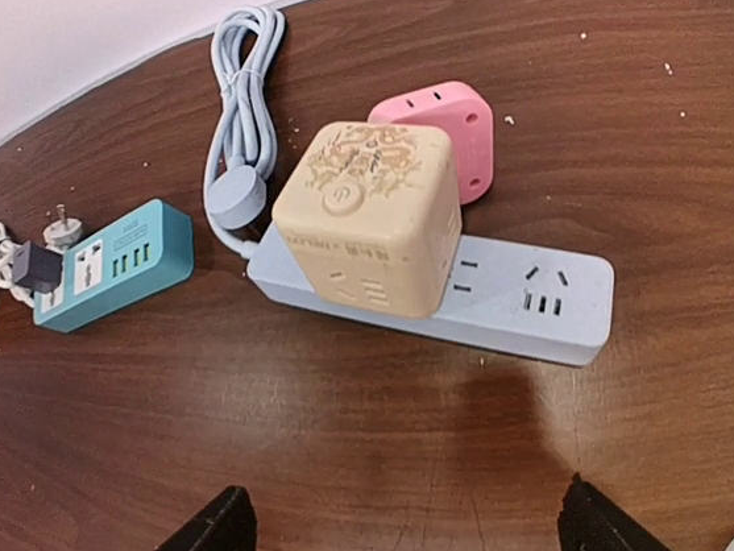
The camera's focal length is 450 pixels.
- To move the view from the pink adapter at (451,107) over to the pale blue power strip, should the camera pan right or left?
= left
- After a horizontal flip (left swapped with right), which half of the image would the pale blue power strip be in, left or right?
= right
- If the image were rotated 90 degrees clockwise, would the plug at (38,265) be below or above the pink adapter?
= above
- Suppose the plug gets bumped leftward in the photo. Does that move it toward the centre?
= no
